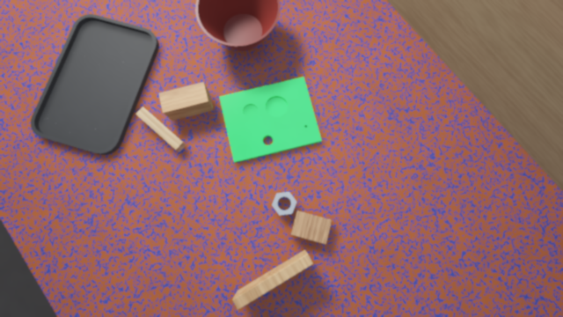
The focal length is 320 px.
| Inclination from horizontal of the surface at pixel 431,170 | 0 deg |
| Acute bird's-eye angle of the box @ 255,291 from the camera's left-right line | 30 deg |
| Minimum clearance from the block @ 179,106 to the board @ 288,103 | 0.6 inches |
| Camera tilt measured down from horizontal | 79 deg |
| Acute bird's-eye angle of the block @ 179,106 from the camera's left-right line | 15 deg |
